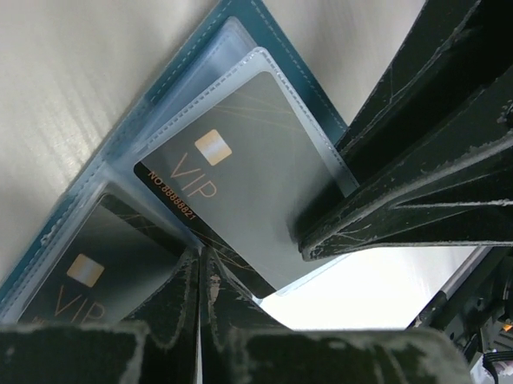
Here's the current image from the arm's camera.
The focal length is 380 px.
Q1. Does the blue card holder near column 238, row 28 lie on the left-hand or right-hand side of the gripper? Answer in a sentence.
A1. With the gripper as reference, the blue card holder near column 238, row 28 sits to the right.

Q2. Along the gripper's pointing direction, how far is the fingertip plane from the blue card holder near column 238, row 28, in inches? Roughly is fine. Answer in a sentence.
A2. Depth-wise, along the approach, the blue card holder near column 238, row 28 lies in front of the fingers by 3 in.

